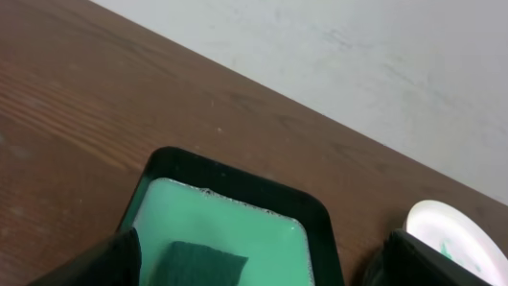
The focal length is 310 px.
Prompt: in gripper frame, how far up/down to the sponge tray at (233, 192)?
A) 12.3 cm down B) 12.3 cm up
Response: A

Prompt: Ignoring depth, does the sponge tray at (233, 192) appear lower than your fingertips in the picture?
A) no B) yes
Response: A

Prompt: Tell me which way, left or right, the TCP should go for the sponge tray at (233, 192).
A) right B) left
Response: B

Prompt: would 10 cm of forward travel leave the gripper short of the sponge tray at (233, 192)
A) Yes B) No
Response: A

